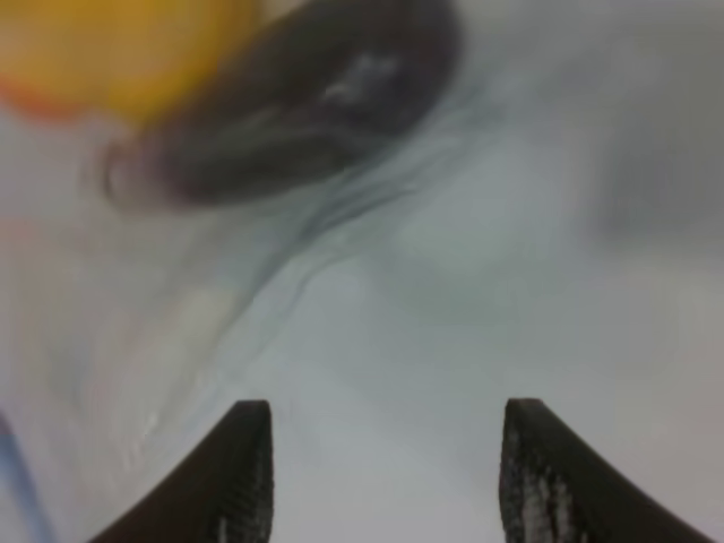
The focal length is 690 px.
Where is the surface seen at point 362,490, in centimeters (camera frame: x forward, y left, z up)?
(21.9, 0.1, -6.9)

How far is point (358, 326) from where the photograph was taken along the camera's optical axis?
0.692ft

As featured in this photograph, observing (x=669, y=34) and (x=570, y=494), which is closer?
(x=570, y=494)

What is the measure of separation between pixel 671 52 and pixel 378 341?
0.357 feet

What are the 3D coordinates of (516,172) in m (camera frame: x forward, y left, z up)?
(0.168, -0.037, 0.024)

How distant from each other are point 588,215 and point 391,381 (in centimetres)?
7.9

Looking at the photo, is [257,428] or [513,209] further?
[513,209]

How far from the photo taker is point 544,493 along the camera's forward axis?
0.099m

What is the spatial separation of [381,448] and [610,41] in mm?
129

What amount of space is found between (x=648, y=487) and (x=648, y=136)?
0.254 ft

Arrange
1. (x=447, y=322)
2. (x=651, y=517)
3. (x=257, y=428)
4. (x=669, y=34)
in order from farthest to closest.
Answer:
(x=447, y=322) > (x=669, y=34) > (x=257, y=428) > (x=651, y=517)

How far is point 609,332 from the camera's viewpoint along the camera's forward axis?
0.156 meters

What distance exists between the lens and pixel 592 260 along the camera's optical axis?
0.513 ft

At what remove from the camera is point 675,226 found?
0.144 metres

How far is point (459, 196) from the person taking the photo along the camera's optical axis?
0.593 feet

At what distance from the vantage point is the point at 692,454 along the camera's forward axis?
146mm

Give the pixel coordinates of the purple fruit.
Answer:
(306, 96)

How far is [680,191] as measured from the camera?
0.143m
